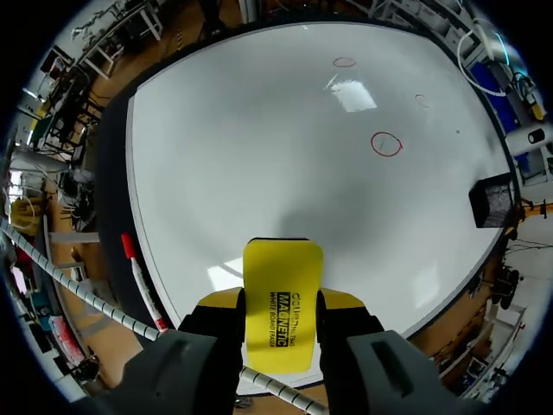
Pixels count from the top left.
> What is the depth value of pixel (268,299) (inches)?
Pixel (268,299) sits about 3.7 in away.
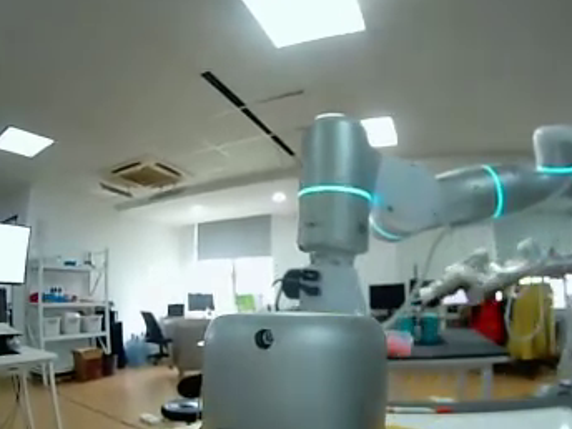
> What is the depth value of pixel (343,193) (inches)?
Pixel (343,193) sits about 17.4 in away.
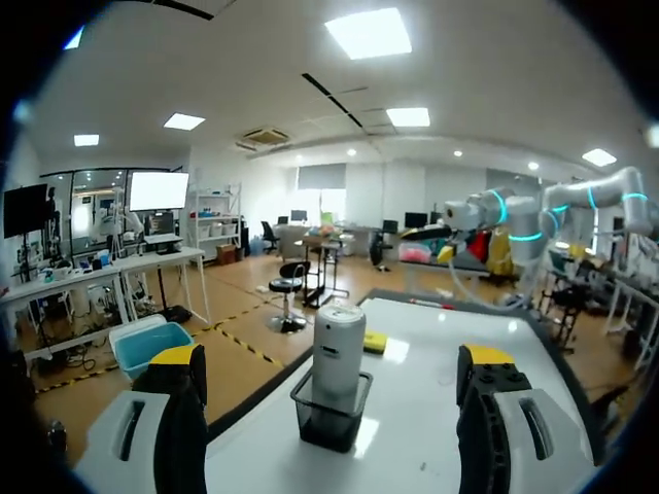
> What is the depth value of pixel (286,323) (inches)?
Pixel (286,323) sits about 79.8 in away.
